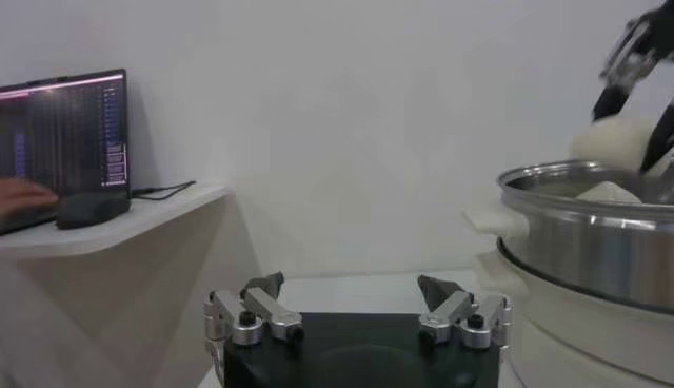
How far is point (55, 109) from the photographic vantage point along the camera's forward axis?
0.717 meters

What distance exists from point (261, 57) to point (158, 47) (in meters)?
0.225

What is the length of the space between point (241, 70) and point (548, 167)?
564 mm

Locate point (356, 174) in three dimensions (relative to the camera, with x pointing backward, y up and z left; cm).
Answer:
(-68.2, 4.1, -3.5)

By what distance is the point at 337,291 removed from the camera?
0.645 meters

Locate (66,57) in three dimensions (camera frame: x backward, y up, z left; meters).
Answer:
(-0.743, 0.298, 0.589)

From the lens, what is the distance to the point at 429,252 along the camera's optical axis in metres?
0.683

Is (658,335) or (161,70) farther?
(161,70)

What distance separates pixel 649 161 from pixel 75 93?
0.936m

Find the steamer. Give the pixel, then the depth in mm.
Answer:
[590, 248], 256 mm

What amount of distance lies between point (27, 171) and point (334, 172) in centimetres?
65.0

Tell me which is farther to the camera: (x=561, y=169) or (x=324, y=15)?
(x=324, y=15)

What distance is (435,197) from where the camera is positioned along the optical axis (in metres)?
0.666

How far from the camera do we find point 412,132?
655 mm

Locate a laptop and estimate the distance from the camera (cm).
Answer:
[65,137], 71.3 cm

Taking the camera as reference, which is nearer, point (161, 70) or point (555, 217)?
point (555, 217)

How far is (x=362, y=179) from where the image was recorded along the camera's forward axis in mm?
682

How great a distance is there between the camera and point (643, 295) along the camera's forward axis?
0.235 m

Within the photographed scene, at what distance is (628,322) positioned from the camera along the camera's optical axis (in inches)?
9.64
